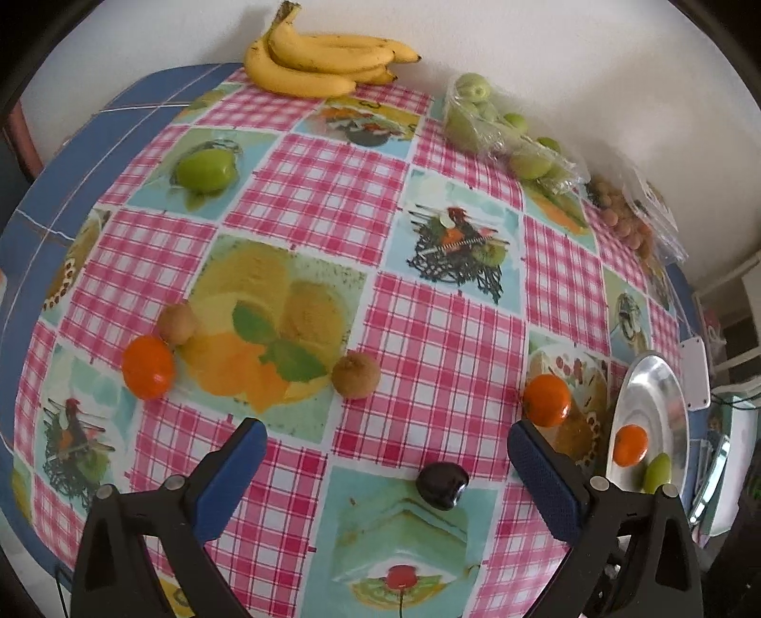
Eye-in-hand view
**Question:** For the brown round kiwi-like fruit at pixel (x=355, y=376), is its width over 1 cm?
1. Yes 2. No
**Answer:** 1

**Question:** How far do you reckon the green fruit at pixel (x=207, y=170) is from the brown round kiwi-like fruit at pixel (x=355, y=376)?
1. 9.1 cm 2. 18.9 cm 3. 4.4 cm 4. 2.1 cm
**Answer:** 2

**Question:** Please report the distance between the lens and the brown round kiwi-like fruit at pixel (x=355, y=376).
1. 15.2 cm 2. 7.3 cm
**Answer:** 1

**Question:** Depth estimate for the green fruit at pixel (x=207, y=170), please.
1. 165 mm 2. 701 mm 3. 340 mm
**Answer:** 1

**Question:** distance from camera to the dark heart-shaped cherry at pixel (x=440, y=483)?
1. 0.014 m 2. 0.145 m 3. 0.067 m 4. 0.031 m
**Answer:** 2

